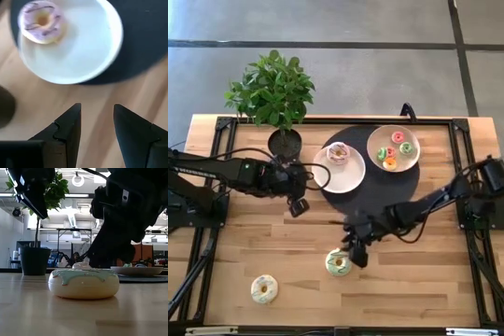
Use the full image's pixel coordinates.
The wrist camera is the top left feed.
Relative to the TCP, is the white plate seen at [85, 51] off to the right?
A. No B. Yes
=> A.
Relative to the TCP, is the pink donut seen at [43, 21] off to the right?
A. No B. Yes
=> A.
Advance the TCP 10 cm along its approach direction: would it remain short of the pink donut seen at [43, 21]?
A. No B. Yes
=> B.
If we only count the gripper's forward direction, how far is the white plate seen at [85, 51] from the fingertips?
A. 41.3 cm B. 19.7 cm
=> B.
